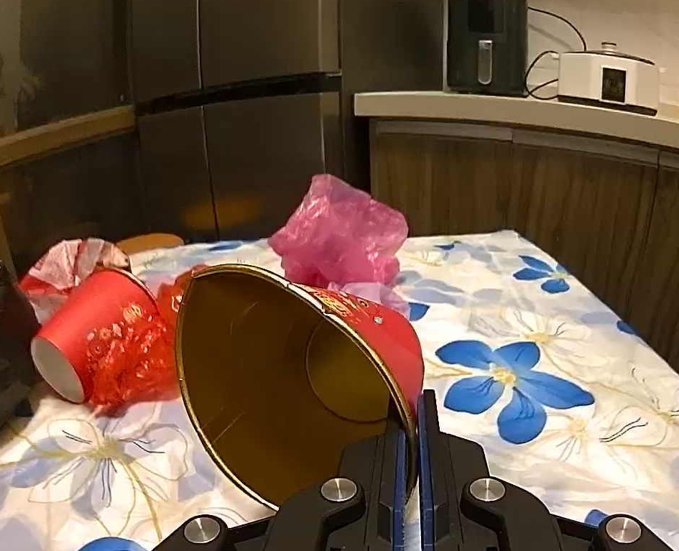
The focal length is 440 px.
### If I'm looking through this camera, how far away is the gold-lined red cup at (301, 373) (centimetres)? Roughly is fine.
17 centimetres

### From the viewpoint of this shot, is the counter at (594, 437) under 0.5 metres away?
yes

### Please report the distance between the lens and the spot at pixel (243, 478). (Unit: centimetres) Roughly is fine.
13 centimetres

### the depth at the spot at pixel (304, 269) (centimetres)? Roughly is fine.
30 centimetres

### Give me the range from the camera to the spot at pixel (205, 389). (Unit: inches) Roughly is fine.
5 inches

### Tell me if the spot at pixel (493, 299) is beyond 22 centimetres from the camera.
yes

